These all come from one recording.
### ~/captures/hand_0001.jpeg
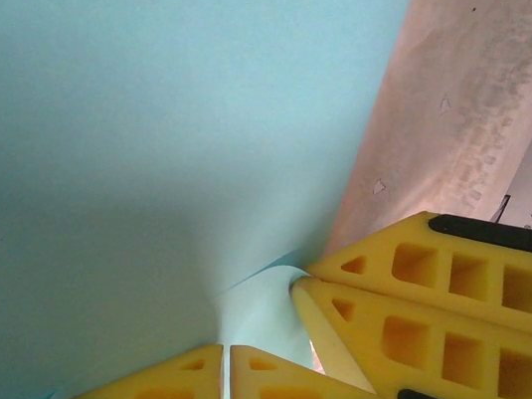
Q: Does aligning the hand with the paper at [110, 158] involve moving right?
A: No
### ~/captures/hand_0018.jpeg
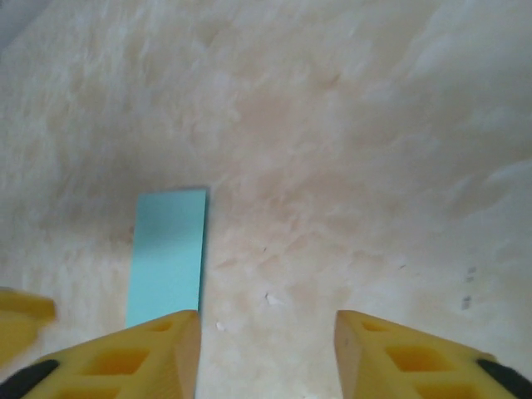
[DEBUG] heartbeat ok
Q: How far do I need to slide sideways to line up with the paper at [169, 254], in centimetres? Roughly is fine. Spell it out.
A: Nine centimetres to the left
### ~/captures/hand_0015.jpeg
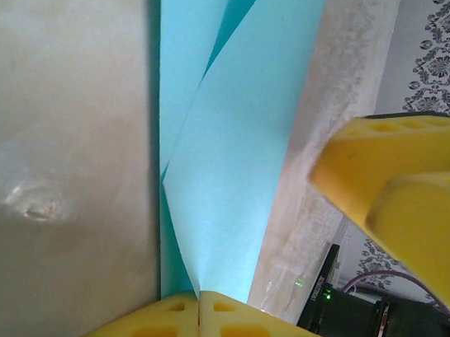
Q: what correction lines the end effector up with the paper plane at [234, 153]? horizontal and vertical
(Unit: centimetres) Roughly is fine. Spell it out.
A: One centimetre to the right; four centimetres up
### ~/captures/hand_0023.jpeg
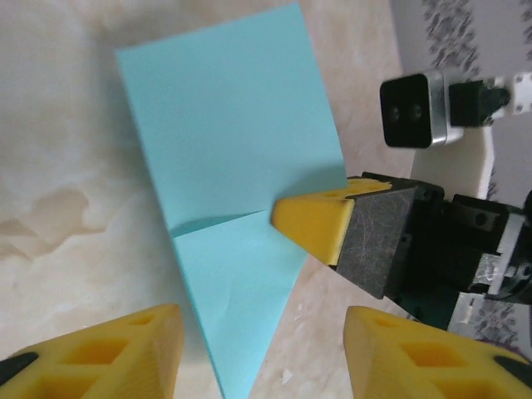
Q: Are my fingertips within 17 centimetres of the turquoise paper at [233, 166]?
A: Yes
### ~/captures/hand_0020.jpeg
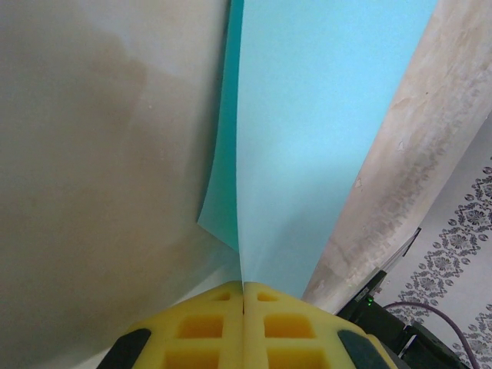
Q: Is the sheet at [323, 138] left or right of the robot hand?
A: Right
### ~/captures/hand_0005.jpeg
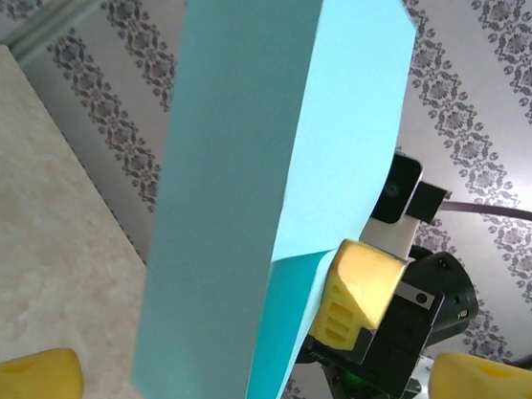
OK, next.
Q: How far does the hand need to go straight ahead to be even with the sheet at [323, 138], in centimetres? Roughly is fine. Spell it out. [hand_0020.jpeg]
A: Four centimetres
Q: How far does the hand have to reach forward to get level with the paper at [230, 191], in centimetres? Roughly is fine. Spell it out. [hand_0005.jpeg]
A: Four centimetres
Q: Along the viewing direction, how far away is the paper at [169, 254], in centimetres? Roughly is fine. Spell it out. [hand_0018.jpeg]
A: Twenty-nine centimetres
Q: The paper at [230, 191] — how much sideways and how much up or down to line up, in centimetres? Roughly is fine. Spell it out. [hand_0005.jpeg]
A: One centimetre to the left; three centimetres up
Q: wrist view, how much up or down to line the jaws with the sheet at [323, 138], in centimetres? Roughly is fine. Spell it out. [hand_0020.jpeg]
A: Four centimetres up
